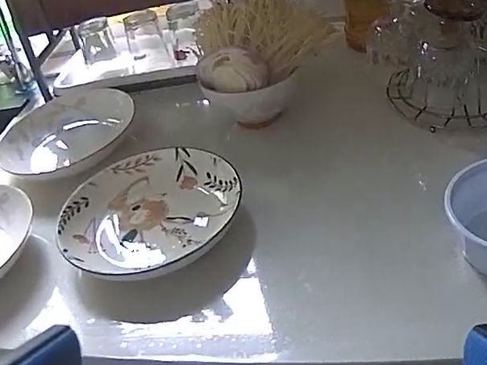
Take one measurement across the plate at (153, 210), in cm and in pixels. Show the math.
Physical size ≈ 18.6 cm
Opposite edges: (59, 252), (238, 175)
Size in the image = sqrt((238 - 59)^2 + (252 - 175)^2) = 195 px
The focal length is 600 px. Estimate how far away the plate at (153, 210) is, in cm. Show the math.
Depth = focal length * physical size / size in the image = 600 * 18.6 / 195 = 57.2 cm
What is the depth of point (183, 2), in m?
0.790
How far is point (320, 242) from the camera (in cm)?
51.7
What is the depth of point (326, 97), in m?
0.722
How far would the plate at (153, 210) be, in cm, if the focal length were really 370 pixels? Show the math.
Depth = focal length * physical size / size in the image = 370 * 18.6 / 195 = 35.3 cm
